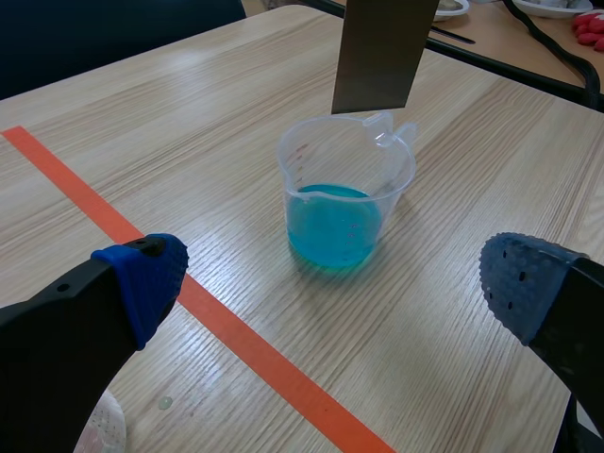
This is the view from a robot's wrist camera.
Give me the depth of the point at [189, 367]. 0.23 metres
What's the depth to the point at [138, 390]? 0.22 metres
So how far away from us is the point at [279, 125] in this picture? 0.42 metres
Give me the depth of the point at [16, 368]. 0.06 metres
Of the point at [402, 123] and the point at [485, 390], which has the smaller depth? the point at [485, 390]
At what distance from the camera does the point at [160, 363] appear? 0.23 metres
